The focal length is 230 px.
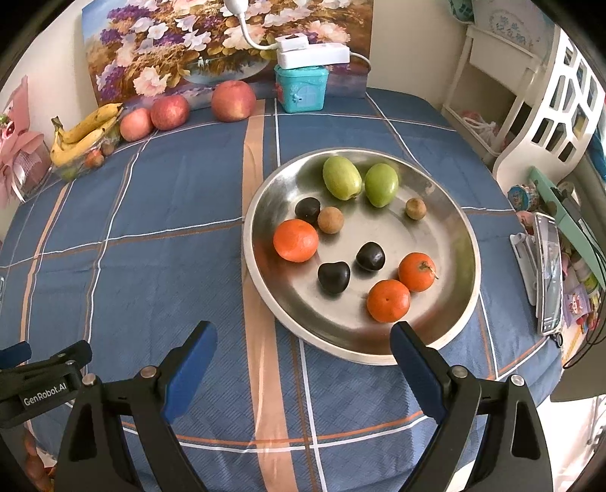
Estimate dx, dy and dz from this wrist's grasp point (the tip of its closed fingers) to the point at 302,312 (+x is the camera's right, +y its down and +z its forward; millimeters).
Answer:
(-1, 6, 55)

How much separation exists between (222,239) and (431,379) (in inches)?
8.28

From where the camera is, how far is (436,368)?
0.07 m

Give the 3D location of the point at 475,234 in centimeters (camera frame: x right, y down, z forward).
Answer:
(22.2, -3.2, 23.6)

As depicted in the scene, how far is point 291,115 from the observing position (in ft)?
1.08

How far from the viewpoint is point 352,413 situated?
0.15 m

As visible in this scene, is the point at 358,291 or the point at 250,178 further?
the point at 250,178

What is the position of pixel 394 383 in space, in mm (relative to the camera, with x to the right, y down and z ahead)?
(76, 102, 162)

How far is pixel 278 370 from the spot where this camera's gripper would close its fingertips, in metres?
0.07

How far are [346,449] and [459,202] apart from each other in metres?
0.32

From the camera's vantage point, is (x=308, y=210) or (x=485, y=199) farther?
(x=485, y=199)

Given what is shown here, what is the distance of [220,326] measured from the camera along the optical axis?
18.3 cm

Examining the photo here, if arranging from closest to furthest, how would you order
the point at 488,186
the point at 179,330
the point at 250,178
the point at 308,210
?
the point at 179,330 → the point at 308,210 → the point at 250,178 → the point at 488,186

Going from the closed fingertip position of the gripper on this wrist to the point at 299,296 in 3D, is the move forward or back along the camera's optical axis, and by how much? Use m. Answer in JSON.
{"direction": "forward", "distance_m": 0.068}

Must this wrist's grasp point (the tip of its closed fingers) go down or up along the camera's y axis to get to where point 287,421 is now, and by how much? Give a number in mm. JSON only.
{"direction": "down", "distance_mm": 89}

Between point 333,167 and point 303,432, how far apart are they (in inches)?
9.69

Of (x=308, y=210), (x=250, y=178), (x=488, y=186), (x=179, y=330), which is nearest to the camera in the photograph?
(x=179, y=330)

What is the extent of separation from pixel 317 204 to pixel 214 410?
210 millimetres

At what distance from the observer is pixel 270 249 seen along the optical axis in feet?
0.68

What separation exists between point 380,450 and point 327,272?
0.526 feet

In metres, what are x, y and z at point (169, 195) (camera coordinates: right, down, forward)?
(-0.166, -0.080, 0.250)

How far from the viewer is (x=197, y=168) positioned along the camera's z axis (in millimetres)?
267

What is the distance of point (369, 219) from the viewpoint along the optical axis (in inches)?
9.43

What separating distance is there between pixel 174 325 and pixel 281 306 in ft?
0.34

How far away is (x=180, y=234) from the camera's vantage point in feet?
0.74

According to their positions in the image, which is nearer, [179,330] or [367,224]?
[179,330]

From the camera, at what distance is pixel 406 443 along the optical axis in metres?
0.13
